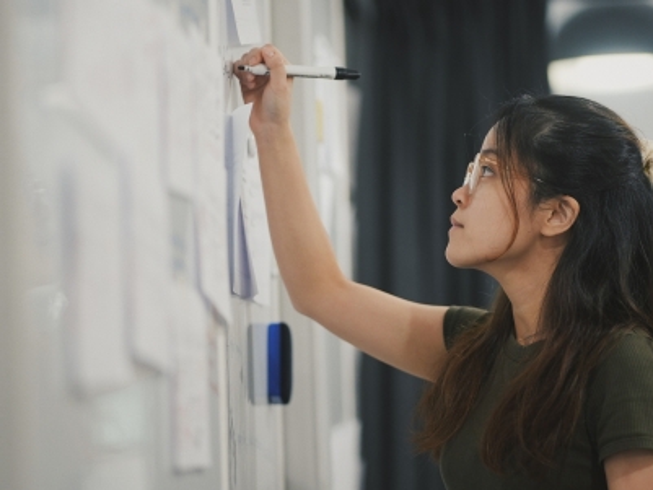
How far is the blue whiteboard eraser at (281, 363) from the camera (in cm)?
208.5
